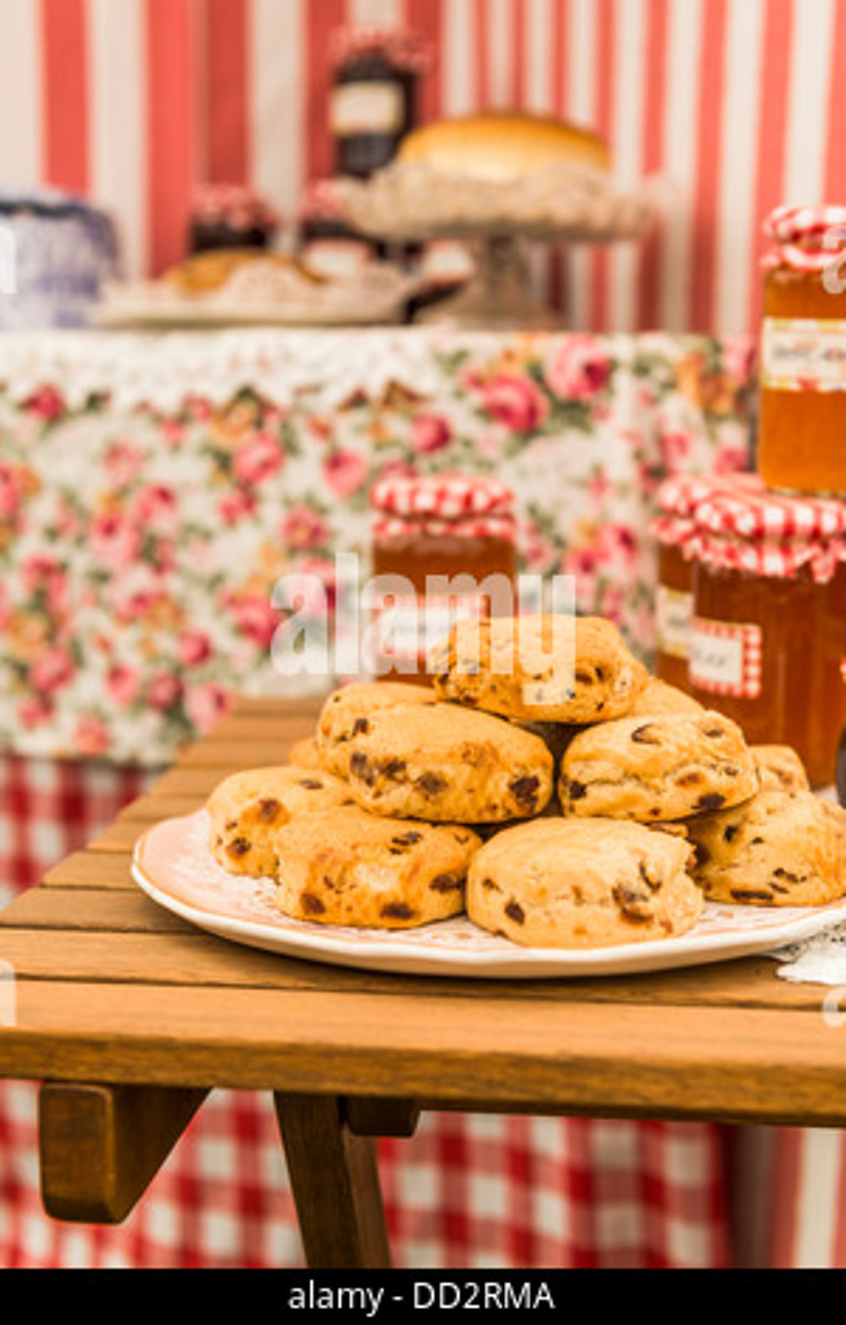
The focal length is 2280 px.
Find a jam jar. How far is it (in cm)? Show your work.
Pixel: (678, 573)
Opposite edges: (669, 683), (683, 475)
Span in pixels = sqrt((683 - 669)^2 + (683 - 475)^2) = 208 px
Actual span: about 9.2 cm
Distance from the camera = focal length * actual span / span in pixels = 2280 * 9.2 / 208 = 100.8 cm
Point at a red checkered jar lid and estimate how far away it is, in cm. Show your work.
Pixel: (692, 500)
Opposite edges: (652, 531), (754, 475)
Span in pixels = sqrt((754 - 652)^2 + (531 - 475)^2) = 116 px
Actual span: about 5.0 cm
Distance from the camera = focal length * actual span / span in pixels = 2280 * 5.0 / 116 = 98.3 cm
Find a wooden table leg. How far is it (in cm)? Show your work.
Pixel: (334, 1185)
Opposite edges: (305, 1098), (359, 1267)
Span in pixels = sqrt((359 - 305)^2 + (1267 - 1098)^2) = 177 px
Actual span: about 7.2 cm
Distance from the camera = focal length * actual span / span in pixels = 2280 * 7.2 / 177 = 92.7 cm
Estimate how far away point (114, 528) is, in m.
1.313
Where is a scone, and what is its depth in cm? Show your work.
Pixel: (585, 886)
Opposite edges: (469, 883), (700, 892)
Span in pixels = sqrt((700 - 469)^2 + (892 - 883)^2) = 231 px
Actual span: about 7.6 cm
Distance from the camera = focal length * actual span / span in pixels = 2280 * 7.6 / 231 = 75.0 cm
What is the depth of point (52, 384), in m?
1.300
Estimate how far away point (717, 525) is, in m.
0.932
